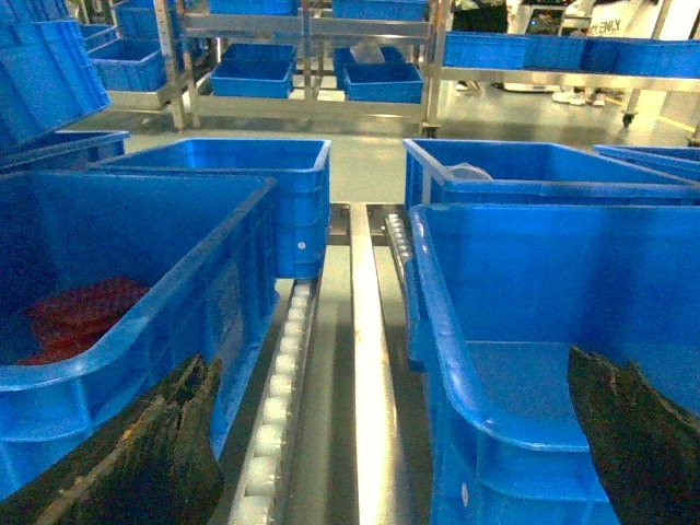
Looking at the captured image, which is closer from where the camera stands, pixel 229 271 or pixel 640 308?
pixel 229 271

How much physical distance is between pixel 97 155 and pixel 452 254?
0.75 metres

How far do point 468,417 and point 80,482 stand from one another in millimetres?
131

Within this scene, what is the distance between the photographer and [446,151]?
97.0 centimetres

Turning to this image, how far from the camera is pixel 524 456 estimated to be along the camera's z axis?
168 mm

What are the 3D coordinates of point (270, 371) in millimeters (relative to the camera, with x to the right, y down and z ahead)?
(-95, 105, 467)

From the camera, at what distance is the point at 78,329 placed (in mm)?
452

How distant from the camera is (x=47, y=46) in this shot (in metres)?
0.78

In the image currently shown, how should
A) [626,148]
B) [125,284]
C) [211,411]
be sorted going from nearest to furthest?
[211,411] < [125,284] < [626,148]

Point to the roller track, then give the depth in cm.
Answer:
(279, 383), 44.0 cm

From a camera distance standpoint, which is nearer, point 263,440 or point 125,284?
point 263,440

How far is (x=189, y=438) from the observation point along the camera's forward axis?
0.268ft

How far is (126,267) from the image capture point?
589 millimetres

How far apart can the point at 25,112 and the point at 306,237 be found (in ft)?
1.65

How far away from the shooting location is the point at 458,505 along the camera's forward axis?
0.677 ft

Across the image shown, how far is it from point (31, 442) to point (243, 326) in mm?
262

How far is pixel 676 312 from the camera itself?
0.48 metres

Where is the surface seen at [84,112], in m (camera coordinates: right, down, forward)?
(-0.528, -0.308, 0.837)
